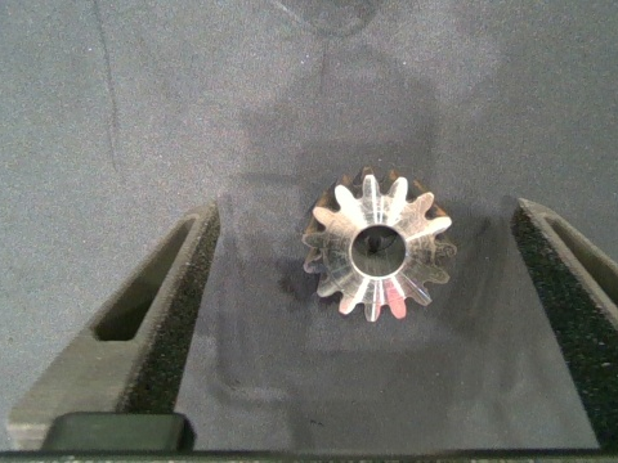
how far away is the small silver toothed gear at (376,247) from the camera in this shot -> About 12.5 centimeters from the camera.
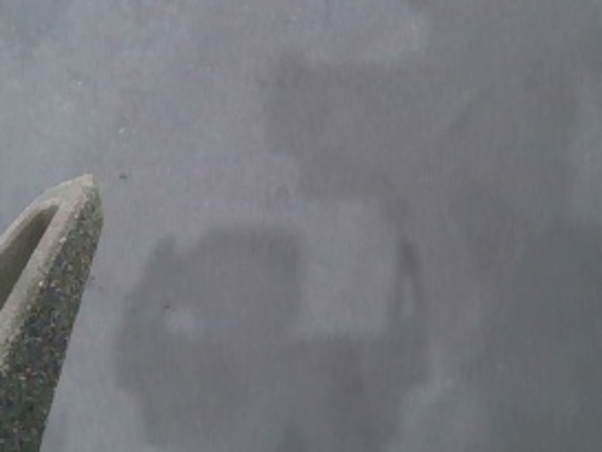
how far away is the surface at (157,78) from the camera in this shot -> About 30.0 centimeters from the camera.
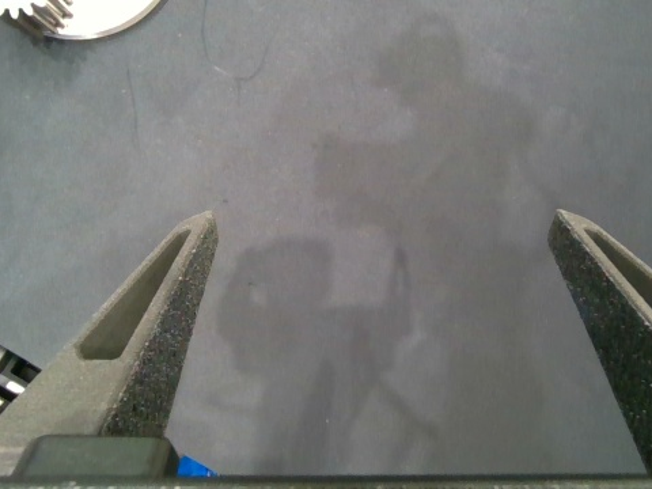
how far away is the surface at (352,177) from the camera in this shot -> About 30.2 centimeters from the camera.
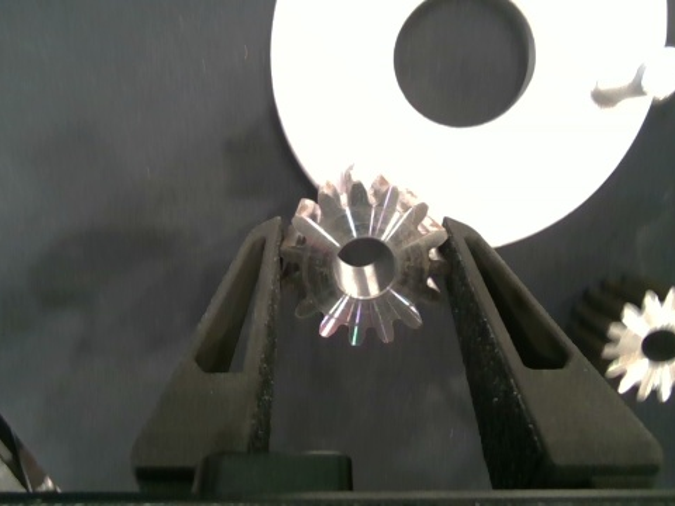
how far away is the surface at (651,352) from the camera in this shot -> About 16.8 centimeters from the camera.
